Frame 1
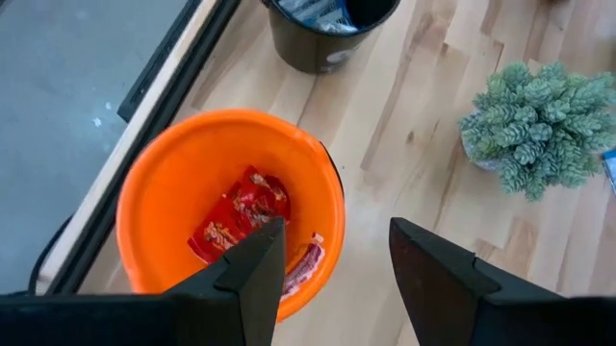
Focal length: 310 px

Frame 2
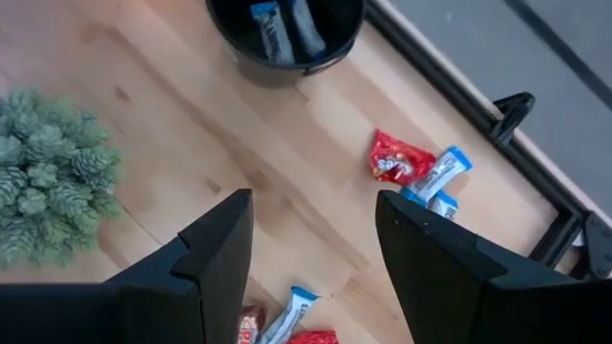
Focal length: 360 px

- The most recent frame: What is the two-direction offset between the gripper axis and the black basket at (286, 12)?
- left by 16 mm and up by 55 mm
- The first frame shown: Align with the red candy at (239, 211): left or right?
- left
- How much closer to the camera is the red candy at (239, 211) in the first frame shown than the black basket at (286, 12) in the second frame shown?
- 107 mm
